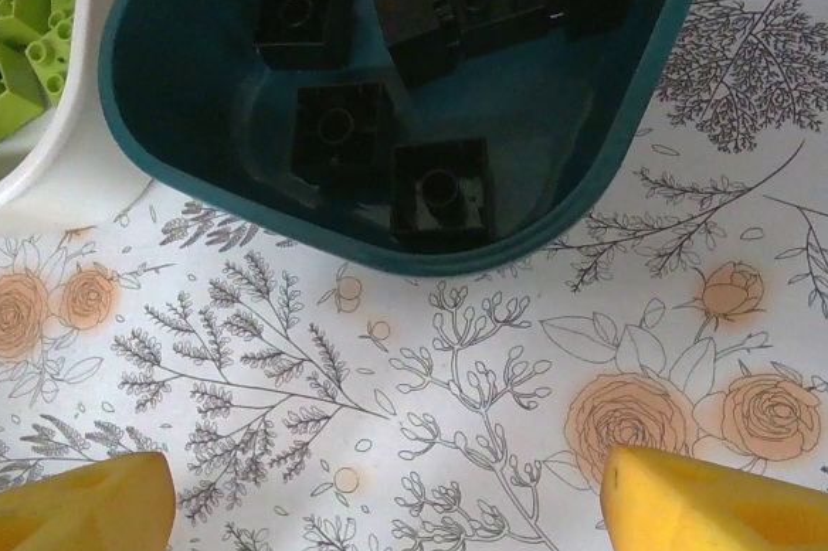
<question>Teleop check — nudging the hand 200 mm forward, would it still be short of the white tray at x=7, y=191? Yes or no?</question>
<answer>No</answer>
<question>To grab the white tray at x=7, y=191, do I steer left or right?</question>
<answer>left</answer>
